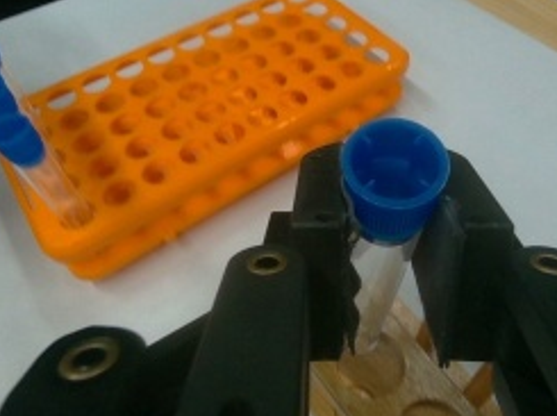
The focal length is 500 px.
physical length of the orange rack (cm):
23.9
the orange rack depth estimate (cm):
29.3
